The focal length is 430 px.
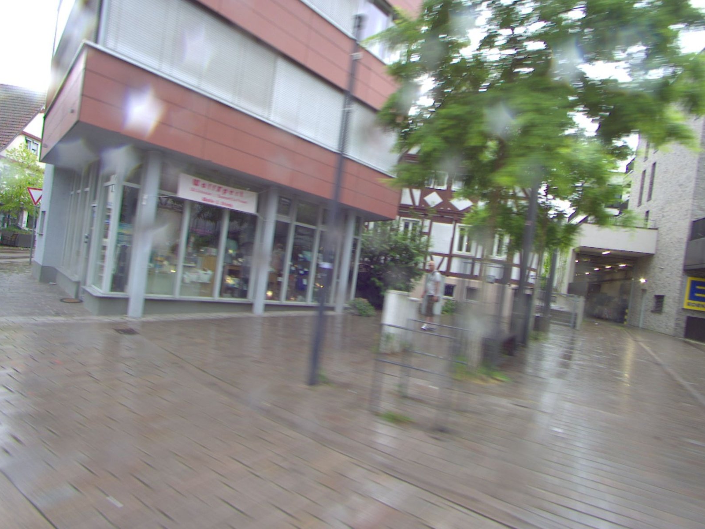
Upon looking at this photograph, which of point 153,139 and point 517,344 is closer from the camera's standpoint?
point 153,139

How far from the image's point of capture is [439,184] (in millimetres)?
8321

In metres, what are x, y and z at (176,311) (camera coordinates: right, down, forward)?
(-3.90, 1.01, 9.64)

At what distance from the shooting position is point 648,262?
87.7 ft

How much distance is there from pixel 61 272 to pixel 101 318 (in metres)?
5.37

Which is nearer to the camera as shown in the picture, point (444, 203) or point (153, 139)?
point (153, 139)

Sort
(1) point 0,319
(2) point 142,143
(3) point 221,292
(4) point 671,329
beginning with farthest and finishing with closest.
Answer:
(4) point 671,329
(3) point 221,292
(2) point 142,143
(1) point 0,319

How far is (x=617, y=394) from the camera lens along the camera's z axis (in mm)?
6735

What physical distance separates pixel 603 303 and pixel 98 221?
39014mm

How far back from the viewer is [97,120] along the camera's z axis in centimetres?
747

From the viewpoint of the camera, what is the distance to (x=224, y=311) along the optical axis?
10552 millimetres

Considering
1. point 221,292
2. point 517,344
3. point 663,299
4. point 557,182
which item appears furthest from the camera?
point 663,299

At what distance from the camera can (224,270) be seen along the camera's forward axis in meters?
10.8

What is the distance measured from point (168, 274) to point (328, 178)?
465 cm

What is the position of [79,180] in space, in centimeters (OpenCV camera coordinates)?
(-756, -224, 1222)

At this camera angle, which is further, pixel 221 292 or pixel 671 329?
pixel 671 329

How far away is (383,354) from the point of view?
7657mm

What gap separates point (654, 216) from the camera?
2680cm

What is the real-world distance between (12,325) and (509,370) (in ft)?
26.5

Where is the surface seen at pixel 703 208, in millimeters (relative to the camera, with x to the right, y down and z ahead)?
(17523, -2689, 21494)

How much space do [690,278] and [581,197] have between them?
15.2 metres

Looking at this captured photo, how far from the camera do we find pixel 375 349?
26.1 ft

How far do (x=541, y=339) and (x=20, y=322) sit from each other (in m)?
12.0
